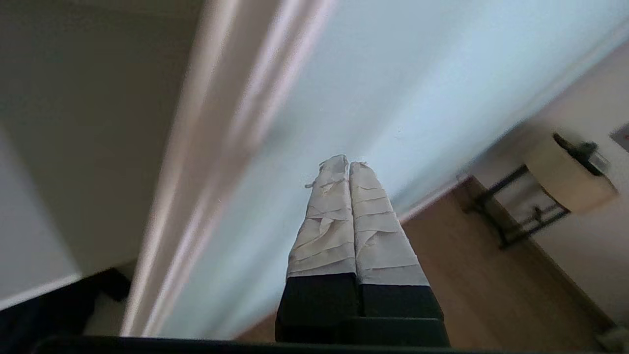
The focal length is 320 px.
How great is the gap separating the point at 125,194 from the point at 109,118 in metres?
0.156

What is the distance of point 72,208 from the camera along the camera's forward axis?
37.8cm

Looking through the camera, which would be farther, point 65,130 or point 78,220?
point 65,130

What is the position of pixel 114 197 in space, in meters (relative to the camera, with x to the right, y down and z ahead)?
(-0.264, 0.021, 0.414)

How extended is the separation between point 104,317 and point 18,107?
0.437 meters

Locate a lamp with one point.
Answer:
[565,177]

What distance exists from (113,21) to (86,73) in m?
0.179

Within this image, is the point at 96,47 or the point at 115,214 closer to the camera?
the point at 115,214

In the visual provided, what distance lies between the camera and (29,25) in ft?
1.802

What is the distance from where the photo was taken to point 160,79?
61.7 cm

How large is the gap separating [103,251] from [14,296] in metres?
0.082

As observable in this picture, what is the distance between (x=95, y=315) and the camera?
64.0 cm

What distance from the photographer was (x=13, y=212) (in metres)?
0.346

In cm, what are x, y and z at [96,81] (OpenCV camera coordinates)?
(-37.7, -17.1, 53.9)

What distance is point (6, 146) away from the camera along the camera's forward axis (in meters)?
0.391

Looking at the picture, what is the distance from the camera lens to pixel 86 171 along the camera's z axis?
0.419 meters

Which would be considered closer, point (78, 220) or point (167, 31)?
point (78, 220)

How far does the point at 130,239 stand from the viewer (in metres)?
0.387
